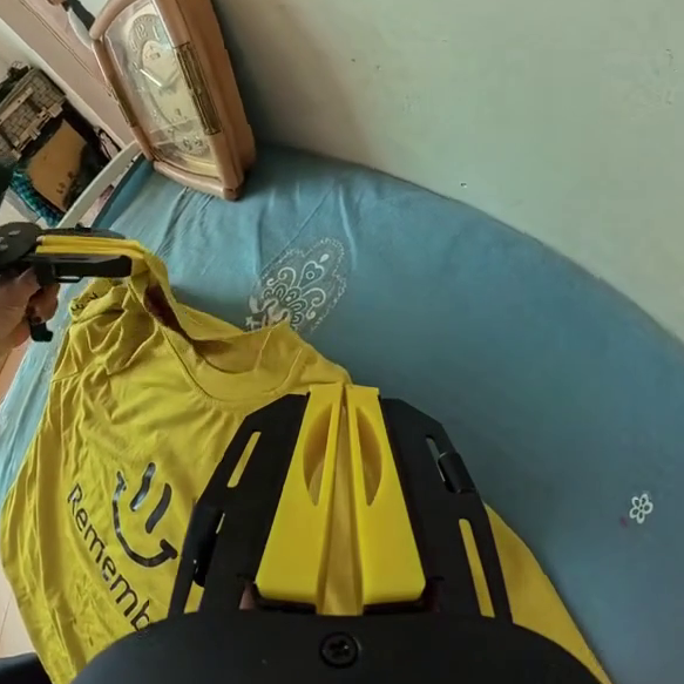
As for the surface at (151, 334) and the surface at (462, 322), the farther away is the surface at (151, 334).
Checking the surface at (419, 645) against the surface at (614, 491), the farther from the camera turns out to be the surface at (614, 491).
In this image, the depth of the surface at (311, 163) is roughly 46.6 centimeters.
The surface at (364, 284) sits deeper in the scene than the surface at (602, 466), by 14.4 centimeters.
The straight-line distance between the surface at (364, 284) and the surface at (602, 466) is 28.3 centimeters.
